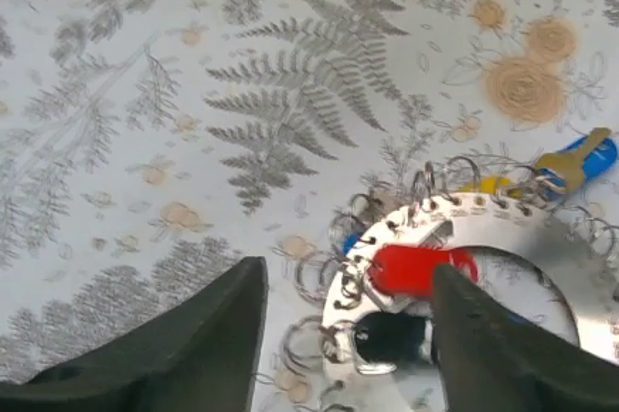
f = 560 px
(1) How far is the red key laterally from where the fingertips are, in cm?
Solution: Right: 2.4cm
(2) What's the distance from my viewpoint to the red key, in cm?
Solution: 25.1cm
